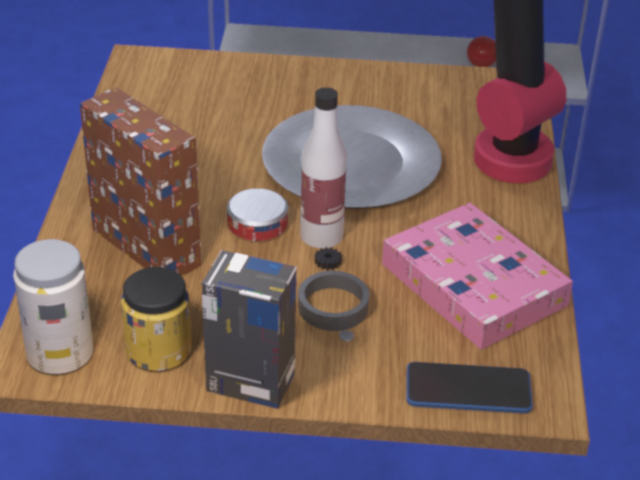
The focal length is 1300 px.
Which of these two is further from the camera: the surface at [379, 130], the phone near [468, 387]?

the surface at [379, 130]

How much distance separates the camera from the box near [476, 274]?

approximately 1.68 m

How far into the scene is the jar near [156, 318], counting from the camera?

approximately 1.53 m

